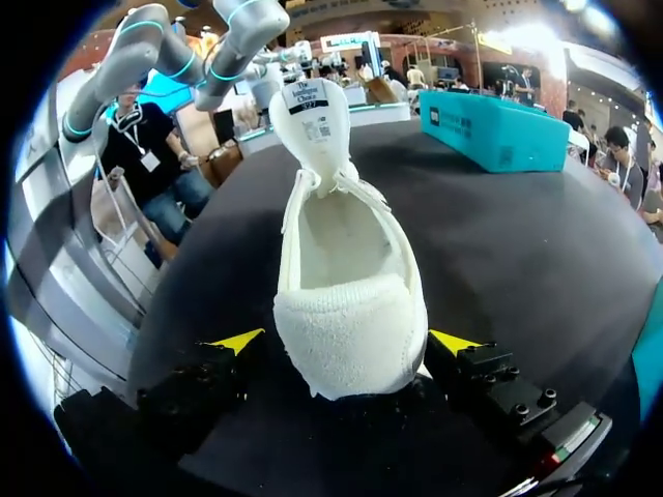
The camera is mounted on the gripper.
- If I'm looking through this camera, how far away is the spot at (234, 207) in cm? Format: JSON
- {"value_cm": 40.9}
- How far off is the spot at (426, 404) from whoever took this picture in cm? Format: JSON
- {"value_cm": 12.3}
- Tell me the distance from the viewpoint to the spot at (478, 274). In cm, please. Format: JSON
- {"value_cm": 19.4}
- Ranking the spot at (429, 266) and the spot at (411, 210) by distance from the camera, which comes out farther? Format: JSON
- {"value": "spot at (411, 210)"}
